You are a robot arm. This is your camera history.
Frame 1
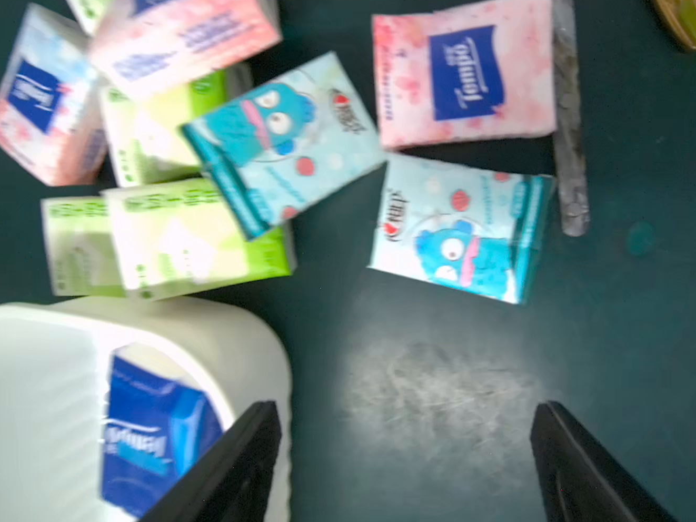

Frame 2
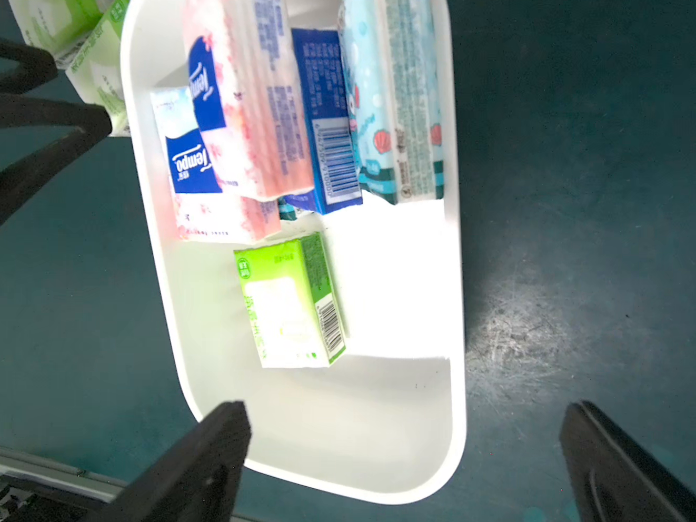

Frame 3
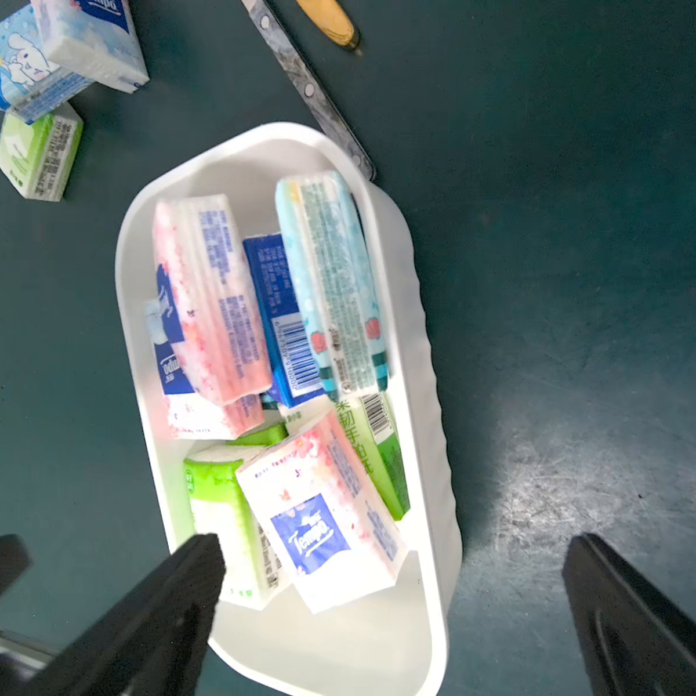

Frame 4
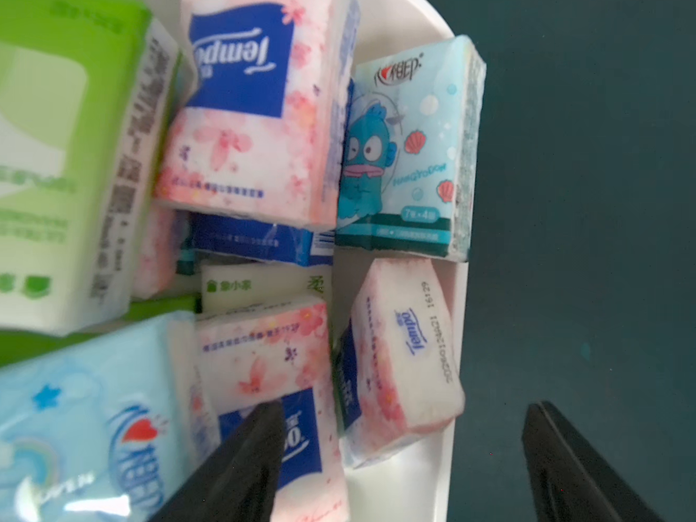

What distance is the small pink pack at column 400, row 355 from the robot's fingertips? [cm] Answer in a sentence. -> It measures 2.7 cm.
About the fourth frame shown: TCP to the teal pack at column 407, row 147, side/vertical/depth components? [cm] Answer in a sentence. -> The teal pack at column 407, row 147 is 0.0 cm left, 5.4 cm up and 6.9 cm forward.
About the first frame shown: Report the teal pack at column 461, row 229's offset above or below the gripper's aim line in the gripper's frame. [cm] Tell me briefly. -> Around 1.8 cm up, I think.
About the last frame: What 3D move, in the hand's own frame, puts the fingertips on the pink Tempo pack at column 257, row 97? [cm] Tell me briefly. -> Looks like 4.3 cm left, 7.4 cm up and 4.1 cm forward.
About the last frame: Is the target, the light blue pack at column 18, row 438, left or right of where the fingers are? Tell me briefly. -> My answer: left.
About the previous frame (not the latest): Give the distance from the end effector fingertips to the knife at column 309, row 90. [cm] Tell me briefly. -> Around 22.2 cm to the knife at column 309, row 90.
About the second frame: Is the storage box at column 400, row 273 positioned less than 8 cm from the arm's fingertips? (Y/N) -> N
